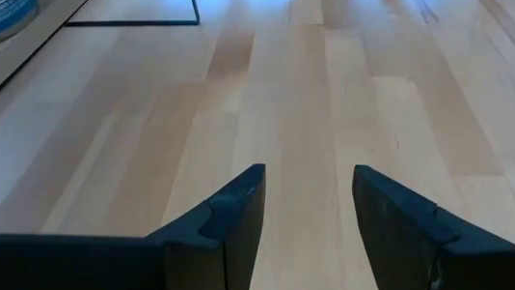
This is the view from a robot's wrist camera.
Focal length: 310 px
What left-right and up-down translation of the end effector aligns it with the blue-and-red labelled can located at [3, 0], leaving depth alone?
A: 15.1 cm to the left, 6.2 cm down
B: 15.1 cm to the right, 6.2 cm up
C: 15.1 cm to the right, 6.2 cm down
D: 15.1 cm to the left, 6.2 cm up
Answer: D: 15.1 cm to the left, 6.2 cm up
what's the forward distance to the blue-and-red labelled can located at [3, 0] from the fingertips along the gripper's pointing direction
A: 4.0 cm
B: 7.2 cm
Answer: B: 7.2 cm
